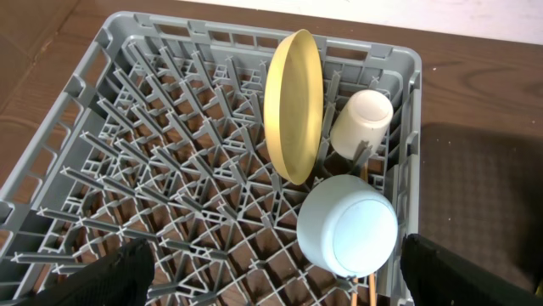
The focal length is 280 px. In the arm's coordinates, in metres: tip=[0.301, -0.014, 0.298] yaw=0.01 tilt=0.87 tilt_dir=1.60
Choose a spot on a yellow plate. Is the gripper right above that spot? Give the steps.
Yellow plate: pixel (293, 96)
Where the gripper would land: (276, 269)
Offset right in the image ≈ 0.021 m
Offset up in the image ≈ 0.214 m
Image right, in the arm's axes = (cos(yaw), sin(yaw)) = (cos(0.01), sin(0.01)) = (1.000, 0.010)
Image up, in the arm's axes = (-sin(yaw), cos(yaw)) = (-0.010, 1.000)
Move = offset right × image right + offset up × image up = 0.021 × (1.000, 0.010) + 0.214 × (-0.010, 1.000) = (0.019, 0.214) m
New position = tip + move = (0.301, -0.014) + (0.019, 0.214) = (0.320, 0.200) m
Distance to move = √(0.019² + 0.214²) = 0.215 m
Lined up (within 0.02 m)? 0.215 ≥ 0.02, so no
